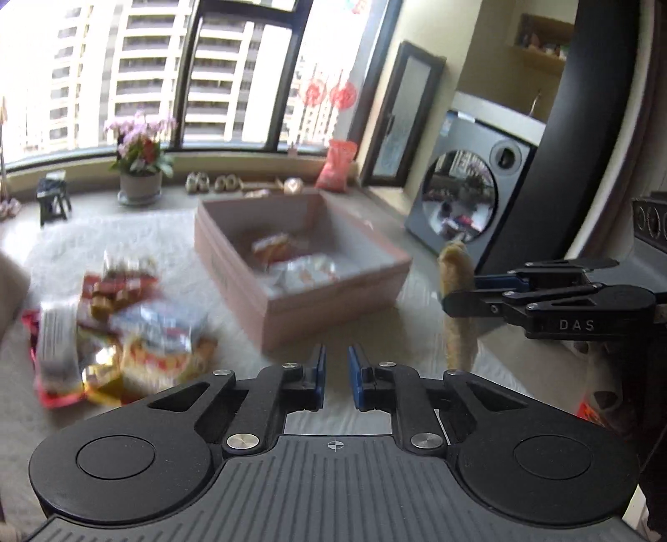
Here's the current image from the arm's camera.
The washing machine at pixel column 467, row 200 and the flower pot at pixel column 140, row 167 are 1.80 meters apart.
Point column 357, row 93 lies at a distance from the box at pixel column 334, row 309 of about 2.33 meters.
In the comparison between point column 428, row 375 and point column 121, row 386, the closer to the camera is point column 121, row 386.
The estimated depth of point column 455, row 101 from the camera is 1.53 meters.
